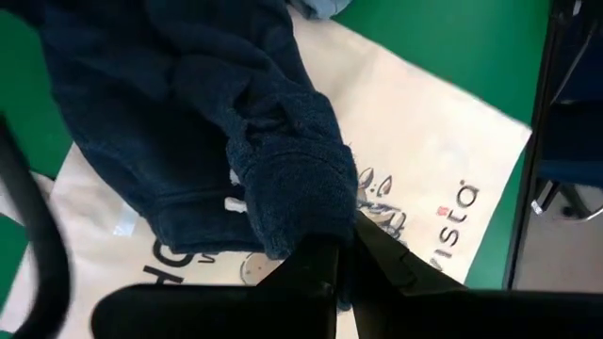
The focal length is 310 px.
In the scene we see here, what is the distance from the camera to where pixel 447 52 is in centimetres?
26.8

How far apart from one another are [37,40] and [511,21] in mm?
380

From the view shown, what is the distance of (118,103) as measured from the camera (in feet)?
0.616

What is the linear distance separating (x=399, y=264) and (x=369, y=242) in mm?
12

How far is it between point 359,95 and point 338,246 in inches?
7.78

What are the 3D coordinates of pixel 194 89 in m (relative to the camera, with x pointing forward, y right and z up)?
(0.173, -0.062, 0.047)

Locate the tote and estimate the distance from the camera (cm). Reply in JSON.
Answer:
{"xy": [443, 161], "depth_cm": 28.0}

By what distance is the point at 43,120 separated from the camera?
0.681 ft

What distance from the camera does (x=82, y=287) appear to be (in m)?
0.224

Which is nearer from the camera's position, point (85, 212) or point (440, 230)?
point (85, 212)

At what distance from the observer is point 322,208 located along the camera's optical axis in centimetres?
9.8

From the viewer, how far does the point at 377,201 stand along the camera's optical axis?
0.271 metres

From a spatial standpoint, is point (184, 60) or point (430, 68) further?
point (430, 68)

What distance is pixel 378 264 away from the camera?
0.218 feet

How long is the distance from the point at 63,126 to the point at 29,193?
0.052 metres

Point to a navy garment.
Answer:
(273,161)

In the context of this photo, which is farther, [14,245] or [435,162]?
[435,162]

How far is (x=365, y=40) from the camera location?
9.81 inches

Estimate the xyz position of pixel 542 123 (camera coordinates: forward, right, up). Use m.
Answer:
(0.297, 0.235, 0.048)
